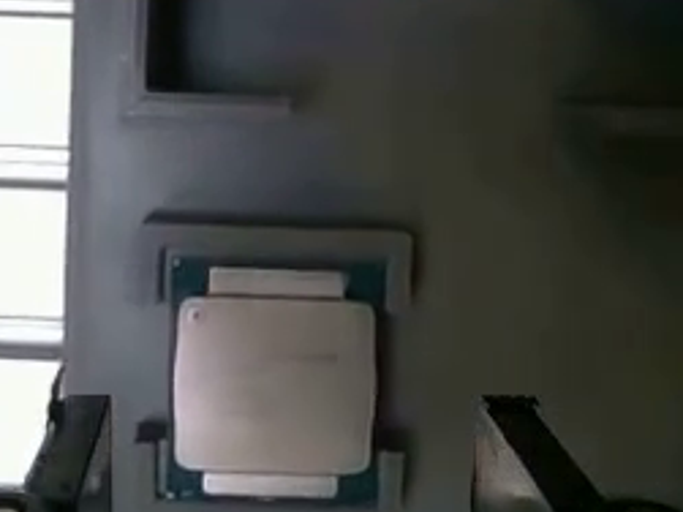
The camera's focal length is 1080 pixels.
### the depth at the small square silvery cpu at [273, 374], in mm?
227

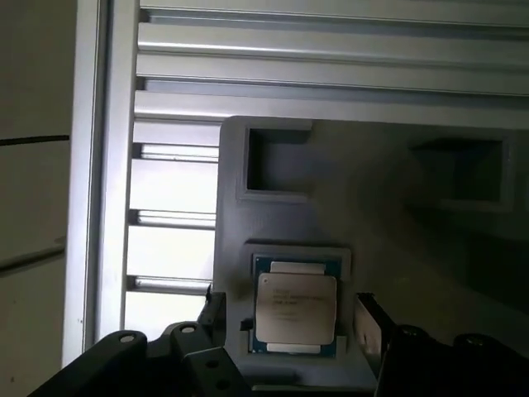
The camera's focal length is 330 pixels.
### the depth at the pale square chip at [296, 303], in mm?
173

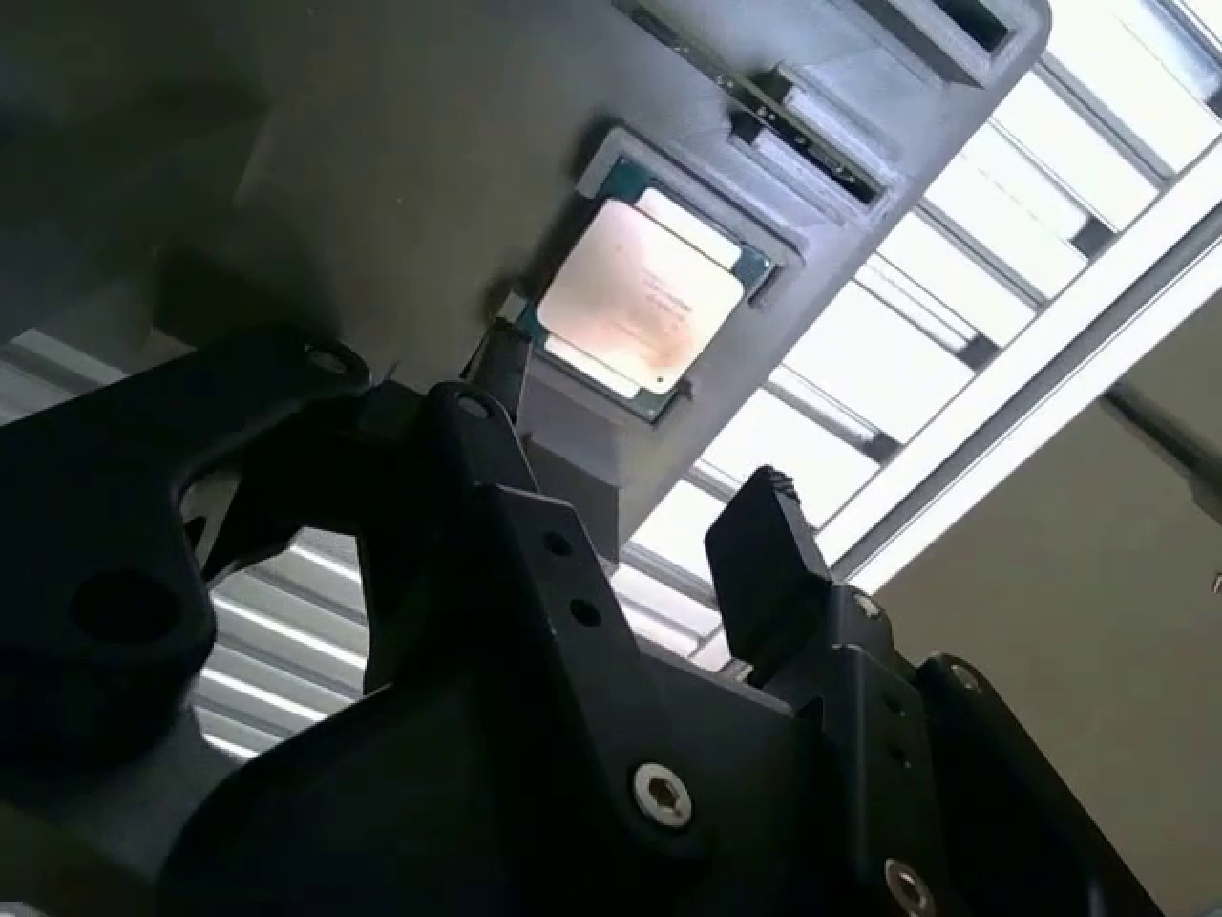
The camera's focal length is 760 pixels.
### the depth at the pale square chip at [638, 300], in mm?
189

